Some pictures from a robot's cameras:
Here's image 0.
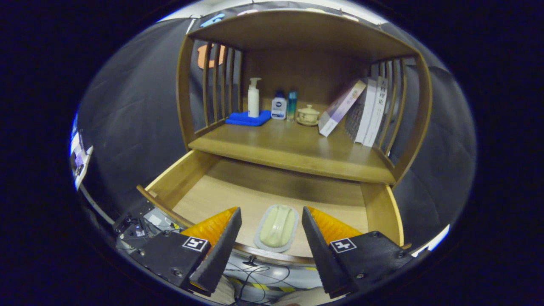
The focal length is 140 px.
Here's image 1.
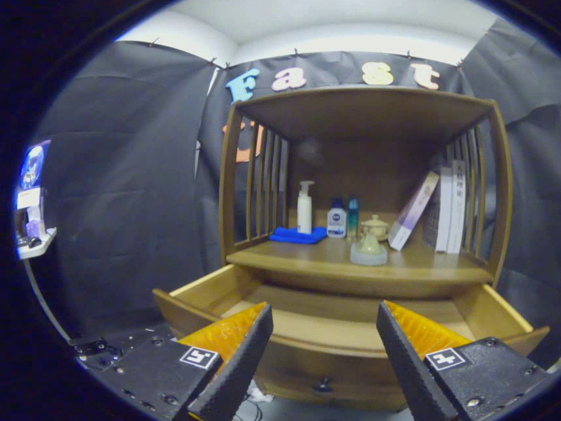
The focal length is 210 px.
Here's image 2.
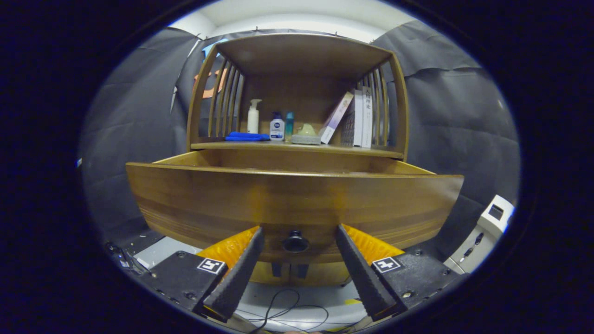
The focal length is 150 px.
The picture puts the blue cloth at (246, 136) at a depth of 0.479 m.
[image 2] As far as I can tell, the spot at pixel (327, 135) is 0.478 m from the camera.
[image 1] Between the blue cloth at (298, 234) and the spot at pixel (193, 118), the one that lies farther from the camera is the spot at pixel (193, 118).
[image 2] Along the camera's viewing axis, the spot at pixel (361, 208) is 0.135 m out.
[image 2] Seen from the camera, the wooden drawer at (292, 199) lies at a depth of 0.129 m.
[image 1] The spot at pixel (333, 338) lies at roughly 0.272 m from the camera.
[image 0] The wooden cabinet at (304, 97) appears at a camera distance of 0.481 m.
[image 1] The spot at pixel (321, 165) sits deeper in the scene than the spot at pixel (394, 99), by 0.362 m.
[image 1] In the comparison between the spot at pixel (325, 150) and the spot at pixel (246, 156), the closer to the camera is the spot at pixel (325, 150).
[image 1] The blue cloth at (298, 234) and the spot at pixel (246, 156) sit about 0.726 m from each other.
